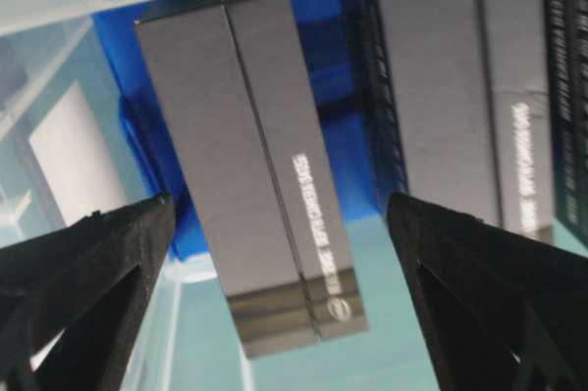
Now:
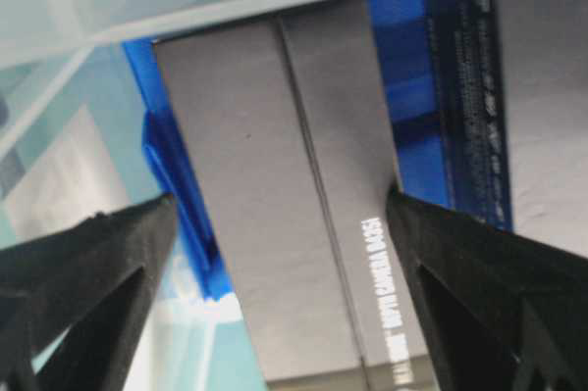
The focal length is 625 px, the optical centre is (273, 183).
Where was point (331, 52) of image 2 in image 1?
[263, 28]
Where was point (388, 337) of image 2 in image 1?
[319, 254]
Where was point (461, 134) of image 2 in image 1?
[372, 103]
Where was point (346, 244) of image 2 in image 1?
[282, 178]
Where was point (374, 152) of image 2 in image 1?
[299, 104]
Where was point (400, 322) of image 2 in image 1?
[327, 242]
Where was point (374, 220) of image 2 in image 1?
[303, 159]
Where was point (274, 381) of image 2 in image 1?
[233, 296]
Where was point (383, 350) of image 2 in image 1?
[316, 265]
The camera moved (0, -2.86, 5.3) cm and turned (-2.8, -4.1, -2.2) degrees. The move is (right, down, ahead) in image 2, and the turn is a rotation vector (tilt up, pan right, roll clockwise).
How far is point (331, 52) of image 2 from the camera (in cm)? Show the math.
Match in image 1: (263, 28)
Lens distortion: small
Without the rotation = (263, 28) rotated by (2.8, 4.1, 2.2) degrees = (315, -5)
Parallax in y = -5 - 52 = -57 px
Pixels from centre = -5 - 183 = -188 px
Depth = (focal length * move down - pixels from centre * move ahead) / parallax = (625 * (-2.86) - (-188) * 5.3) / (-57) = (-1787.5 - (-996.4)) / (-57) = -791.1 / (-57) = 13.9 cm
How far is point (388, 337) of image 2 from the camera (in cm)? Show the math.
Match in image 1: (319, 254)
Lens distortion: small
Without the rotation = (319, 254) rotated by (2.8, 4.1, 2.2) degrees = (362, 226)
Parallax in y = 226 - 337 = -111 px
Pixels from centre = 226 - 183 = 43 px
Depth = (focal length * move down - pixels from centre * move ahead) / parallax = (625 * (-2.86) - 43 * 5.3) / (-111) = (-1787.5 - 227.9) / (-111) = -2015.4 / (-111) = 18.2 cm
